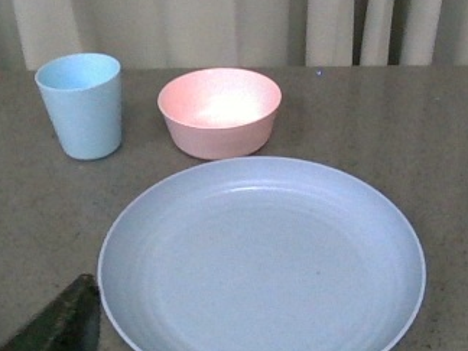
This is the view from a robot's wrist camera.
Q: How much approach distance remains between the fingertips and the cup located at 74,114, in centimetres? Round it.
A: 39cm ahead.
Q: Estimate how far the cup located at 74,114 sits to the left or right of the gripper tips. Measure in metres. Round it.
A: 0.16m to the left to line up with the cup located at 74,114.
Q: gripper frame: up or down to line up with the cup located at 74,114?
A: In the tool frame, pointing straight at the cup located at 74,114 requires the gripper to move down.
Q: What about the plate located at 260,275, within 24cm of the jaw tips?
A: no
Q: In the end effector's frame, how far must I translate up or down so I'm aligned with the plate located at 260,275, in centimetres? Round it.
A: The up/down move of the end effector in its own frame that lines it up with the plate located at 260,275 is 21cm down.
